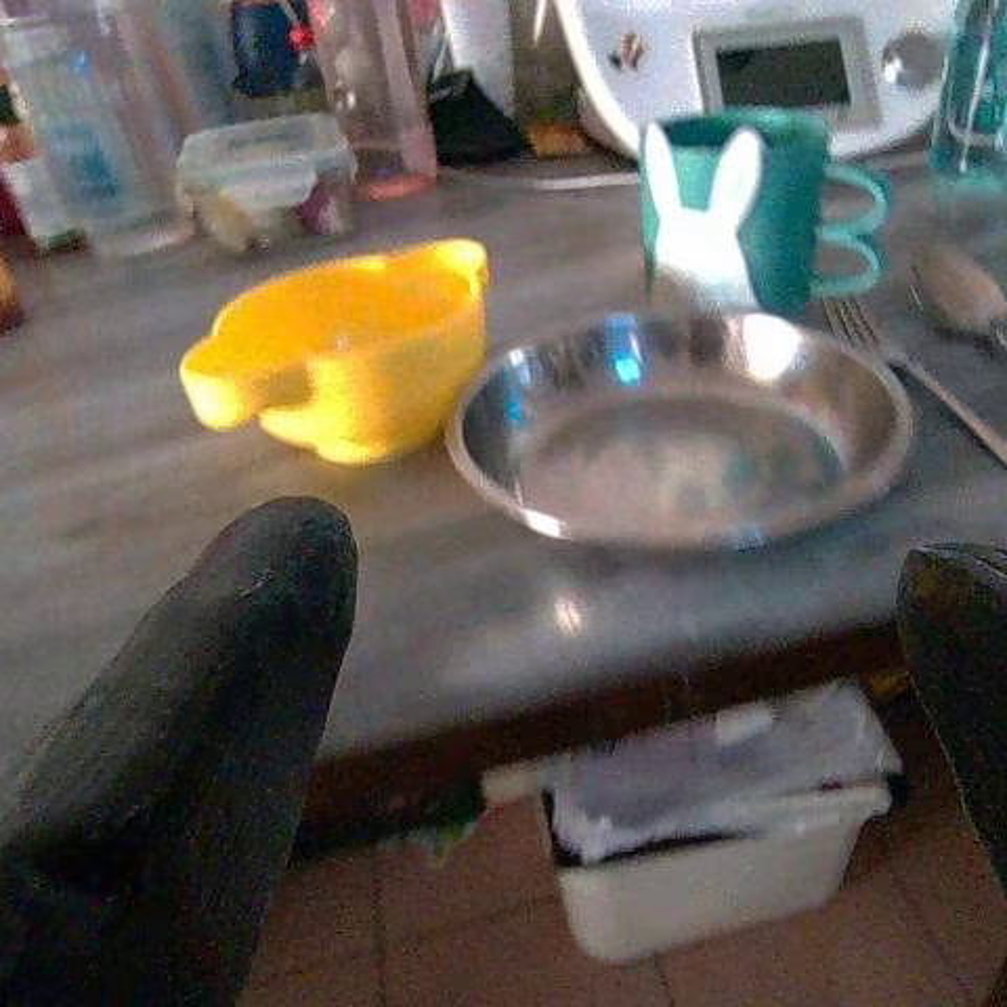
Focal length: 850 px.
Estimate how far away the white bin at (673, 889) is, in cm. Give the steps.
Actual size: about 28.5 cm
Edges: (570, 919), (856, 837)
Apparent size = sqrt((856 - 570)^2 + (919 - 837)^2) = 298 px
Distance = focal length * actual size / apparent size = 850 * 28.5 / 298 = 81.3 cm
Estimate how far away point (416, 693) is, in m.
0.243
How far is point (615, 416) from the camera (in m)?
0.334
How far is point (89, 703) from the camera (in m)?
0.064
